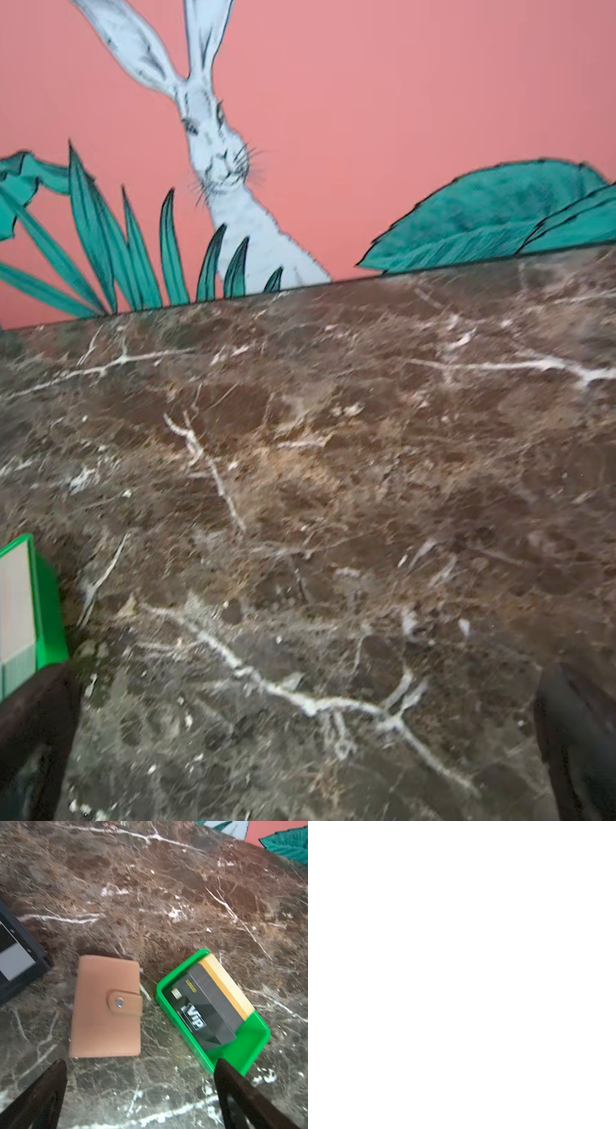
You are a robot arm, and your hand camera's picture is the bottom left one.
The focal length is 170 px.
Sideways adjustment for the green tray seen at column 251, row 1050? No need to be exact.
14 centimetres to the right
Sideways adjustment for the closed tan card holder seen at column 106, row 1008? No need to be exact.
3 centimetres to the left
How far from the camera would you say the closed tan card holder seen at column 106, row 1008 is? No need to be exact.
20 centimetres
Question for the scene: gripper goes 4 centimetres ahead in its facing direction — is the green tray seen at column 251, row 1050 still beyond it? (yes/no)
Yes
